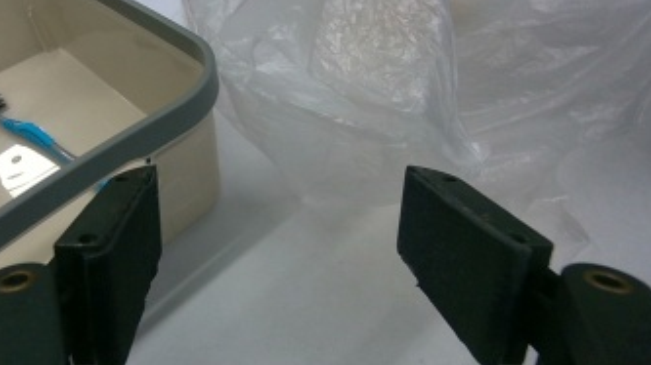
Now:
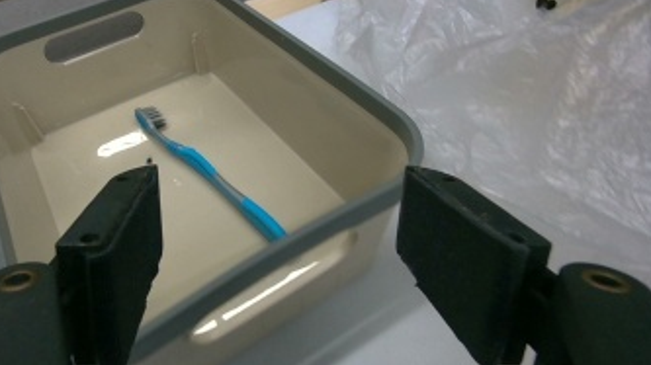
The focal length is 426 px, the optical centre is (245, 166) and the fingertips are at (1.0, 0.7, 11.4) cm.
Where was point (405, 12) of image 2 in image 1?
out of view
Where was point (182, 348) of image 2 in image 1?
out of view
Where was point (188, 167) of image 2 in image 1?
[28, 142]
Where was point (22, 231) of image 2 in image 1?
out of view
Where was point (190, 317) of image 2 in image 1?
out of view
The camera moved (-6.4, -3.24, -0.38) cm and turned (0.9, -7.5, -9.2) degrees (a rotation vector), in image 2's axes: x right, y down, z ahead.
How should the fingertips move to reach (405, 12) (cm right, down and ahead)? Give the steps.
Same point in image 1: out of view, so can't triangulate
Estimated depth: about 32.3 cm
Right of the camera = (x - centre x) * depth / focal length = (405 - 245) * 32.3 / 426 = 12.1 cm
Down from the camera = (y - centre y) * depth / focal length = (12 - 166) * 32.3 / 426 = -11.7 cm
From the fingertips = (right, down, depth) - fingertips = (12.1, -11.7, 32.3) - (1.0, 0.7, 11.4) = (11.1, -12.4, 20.9) cm
Between the fingers? no
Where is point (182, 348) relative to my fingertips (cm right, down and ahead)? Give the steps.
Same point in image 1: out of view, so can't triangulate
Estimated depth: about 17.6 cm
Right of the camera = (x - centre x) * depth / focal length = (182 - 245) * 17.6 / 426 = -2.6 cm
Down from the camera = (y - centre y) * depth / focal length = (348 - 166) * 17.6 / 426 = 7.5 cm
From the fingertips = (right, down, depth) - fingertips = (-2.6, 7.5, 17.6) - (1.0, 0.7, 11.4) = (-3.6, 6.8, 6.2) cm
Between the fingers? no
